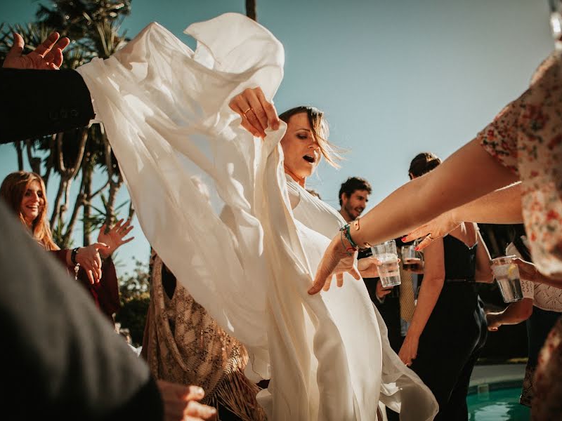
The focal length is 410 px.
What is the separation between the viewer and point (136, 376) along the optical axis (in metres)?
0.64

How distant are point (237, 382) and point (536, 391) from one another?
1772mm

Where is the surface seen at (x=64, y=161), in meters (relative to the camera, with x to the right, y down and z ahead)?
(-9.67, -2.18, 18.34)

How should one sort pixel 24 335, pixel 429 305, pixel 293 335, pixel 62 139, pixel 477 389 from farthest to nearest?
1. pixel 62 139
2. pixel 477 389
3. pixel 429 305
4. pixel 293 335
5. pixel 24 335

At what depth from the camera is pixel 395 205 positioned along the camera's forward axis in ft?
4.74

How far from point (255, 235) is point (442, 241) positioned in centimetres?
189

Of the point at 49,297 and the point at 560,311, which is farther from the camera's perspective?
the point at 560,311

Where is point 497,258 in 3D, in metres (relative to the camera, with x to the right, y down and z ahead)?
(1.49, 0.33, 2.87)

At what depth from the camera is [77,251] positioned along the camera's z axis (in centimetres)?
259

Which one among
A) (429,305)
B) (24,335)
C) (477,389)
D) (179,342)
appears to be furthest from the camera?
(477,389)

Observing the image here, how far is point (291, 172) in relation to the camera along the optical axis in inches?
111

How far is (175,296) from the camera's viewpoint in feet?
8.53

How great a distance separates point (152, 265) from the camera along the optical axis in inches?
117

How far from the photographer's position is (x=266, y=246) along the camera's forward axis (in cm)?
187

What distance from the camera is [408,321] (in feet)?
13.7

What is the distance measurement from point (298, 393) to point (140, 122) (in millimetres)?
1442

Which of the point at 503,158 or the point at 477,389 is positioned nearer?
the point at 503,158

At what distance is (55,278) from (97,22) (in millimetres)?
19813

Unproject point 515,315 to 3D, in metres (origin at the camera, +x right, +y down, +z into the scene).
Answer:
(2.15, 0.97, 3.85)

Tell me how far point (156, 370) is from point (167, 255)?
3.45 feet

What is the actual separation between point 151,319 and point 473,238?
8.23 ft

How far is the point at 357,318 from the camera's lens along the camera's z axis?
6.47 feet

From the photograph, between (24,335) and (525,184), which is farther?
(525,184)
